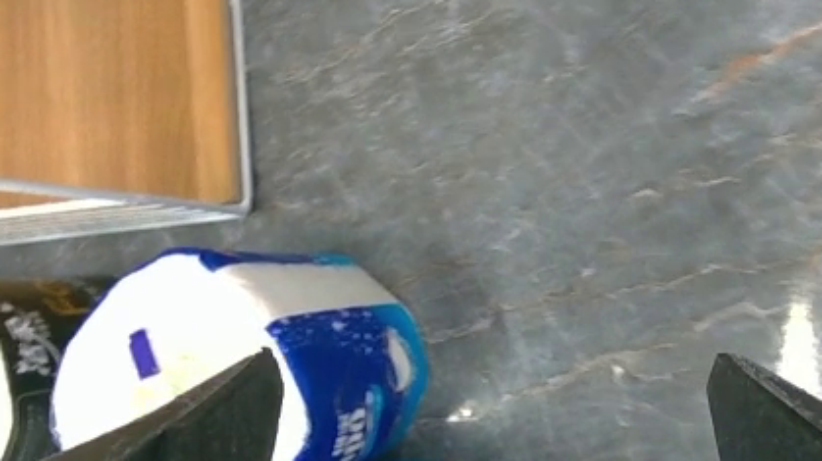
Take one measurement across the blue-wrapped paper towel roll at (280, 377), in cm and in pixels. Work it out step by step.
Real size ≈ 13.9 cm
Edges: (92, 315), (410, 421)
Size in pixels = √((410 - 92)² + (421 - 315)²) = 335 px
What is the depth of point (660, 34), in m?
0.336
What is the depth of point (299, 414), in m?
0.261
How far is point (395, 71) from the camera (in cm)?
37.0
